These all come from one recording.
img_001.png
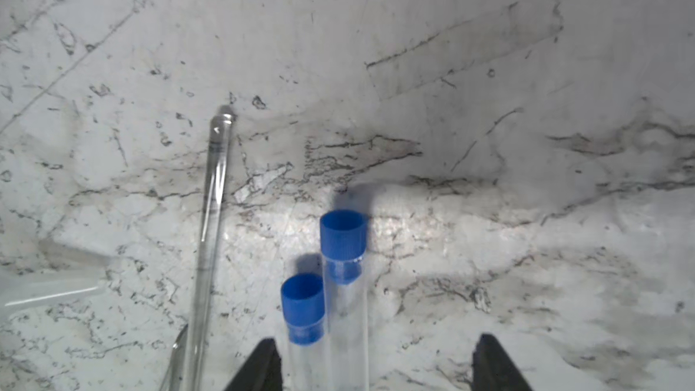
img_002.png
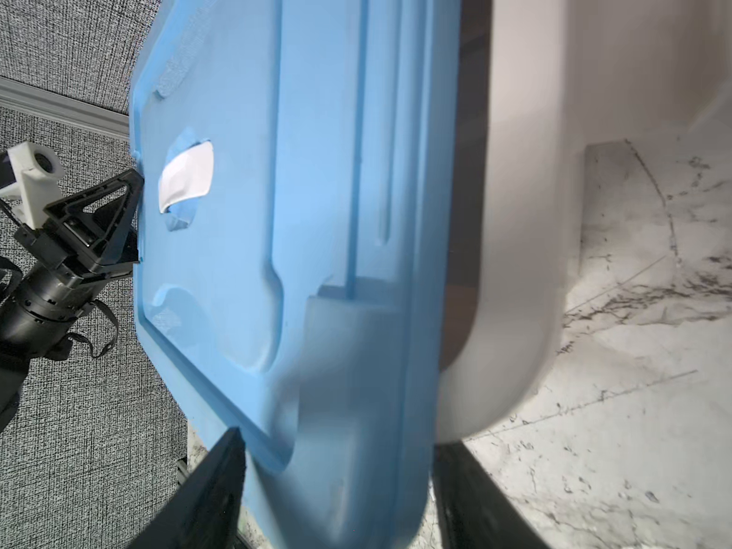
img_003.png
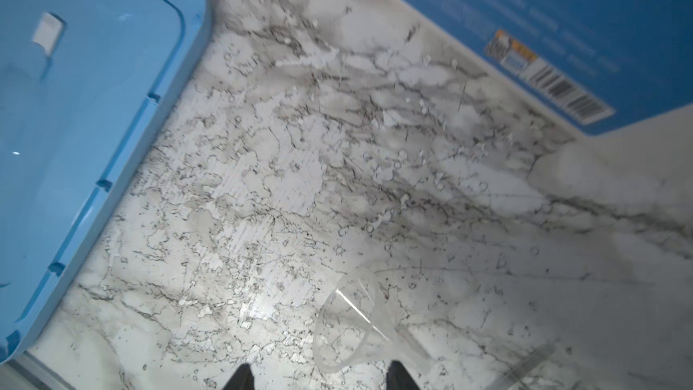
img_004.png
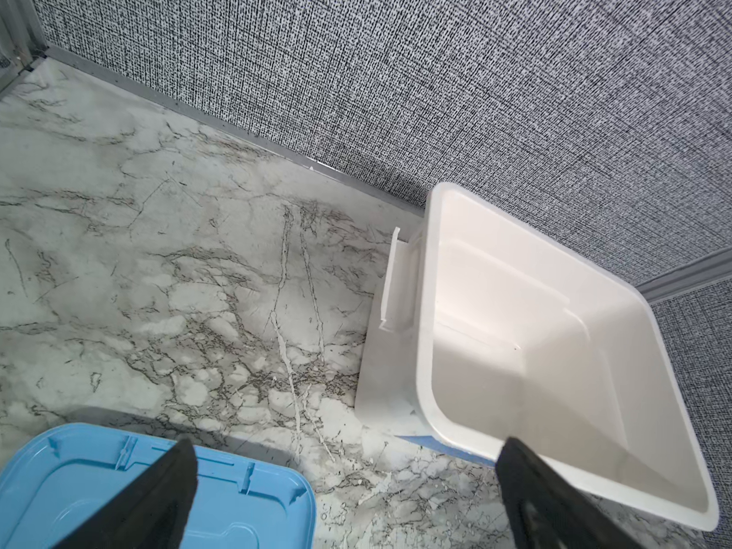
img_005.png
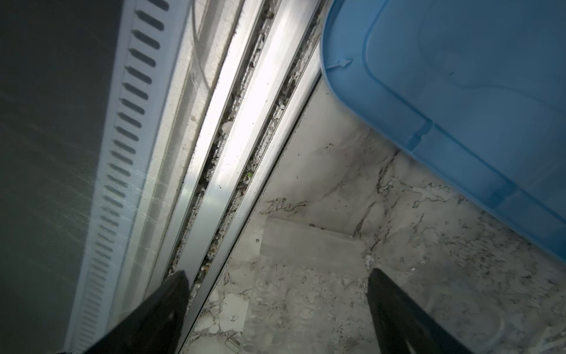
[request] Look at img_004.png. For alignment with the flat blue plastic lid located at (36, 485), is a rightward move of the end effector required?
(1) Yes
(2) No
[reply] 2
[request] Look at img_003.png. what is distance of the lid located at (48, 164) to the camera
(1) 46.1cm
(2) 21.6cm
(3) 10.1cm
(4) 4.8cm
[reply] 2
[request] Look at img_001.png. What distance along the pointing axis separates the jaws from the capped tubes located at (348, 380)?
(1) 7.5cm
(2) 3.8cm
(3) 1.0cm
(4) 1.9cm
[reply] 2
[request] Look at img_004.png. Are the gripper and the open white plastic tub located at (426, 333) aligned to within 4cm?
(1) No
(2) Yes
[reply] 1
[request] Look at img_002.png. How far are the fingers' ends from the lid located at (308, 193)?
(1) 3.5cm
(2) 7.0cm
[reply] 2
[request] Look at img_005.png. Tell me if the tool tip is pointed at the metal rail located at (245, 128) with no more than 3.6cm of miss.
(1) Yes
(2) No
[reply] 2
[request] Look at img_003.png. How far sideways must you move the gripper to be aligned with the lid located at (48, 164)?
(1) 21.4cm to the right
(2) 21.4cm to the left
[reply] 2
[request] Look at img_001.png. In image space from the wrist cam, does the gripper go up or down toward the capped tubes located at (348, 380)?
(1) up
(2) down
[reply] 2
